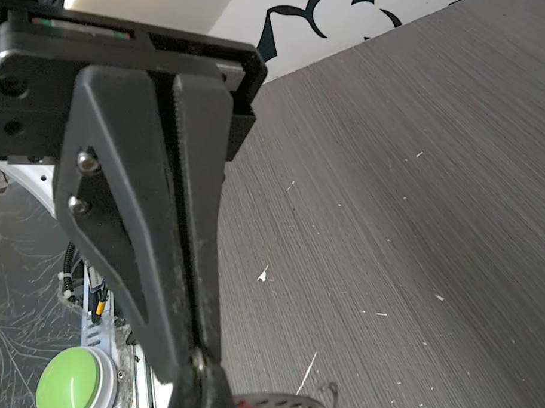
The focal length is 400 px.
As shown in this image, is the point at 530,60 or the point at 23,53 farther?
the point at 530,60

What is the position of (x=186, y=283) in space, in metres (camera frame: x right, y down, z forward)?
(-0.024, 0.019, 0.106)

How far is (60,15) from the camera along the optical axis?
10.5 centimetres

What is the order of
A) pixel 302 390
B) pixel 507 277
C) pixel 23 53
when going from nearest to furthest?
pixel 23 53 < pixel 302 390 < pixel 507 277

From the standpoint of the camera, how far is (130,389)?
1.415 feet

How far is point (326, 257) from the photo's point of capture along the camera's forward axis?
19.18 inches

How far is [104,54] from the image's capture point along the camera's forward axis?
0.350 feet

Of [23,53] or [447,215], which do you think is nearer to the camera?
[23,53]

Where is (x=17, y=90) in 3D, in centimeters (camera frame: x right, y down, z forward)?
(-7.3, -3.0, 10.1)

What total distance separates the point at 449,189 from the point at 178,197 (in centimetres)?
45.8

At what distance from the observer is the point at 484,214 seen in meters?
0.486

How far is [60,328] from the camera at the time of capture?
48.3 centimetres

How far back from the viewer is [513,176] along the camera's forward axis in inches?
19.94

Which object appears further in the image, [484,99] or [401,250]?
[484,99]

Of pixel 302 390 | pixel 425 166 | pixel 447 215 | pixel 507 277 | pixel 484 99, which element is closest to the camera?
pixel 302 390

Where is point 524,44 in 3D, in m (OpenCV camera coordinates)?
(0.346, -0.215, 0.622)

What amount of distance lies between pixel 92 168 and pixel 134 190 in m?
0.026

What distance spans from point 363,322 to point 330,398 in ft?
0.248

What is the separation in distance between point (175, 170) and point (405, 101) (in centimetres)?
54.5

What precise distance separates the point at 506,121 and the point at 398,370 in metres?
0.325

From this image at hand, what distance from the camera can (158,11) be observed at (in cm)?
11.8

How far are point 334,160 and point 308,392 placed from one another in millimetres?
273

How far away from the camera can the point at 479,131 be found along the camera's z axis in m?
0.550
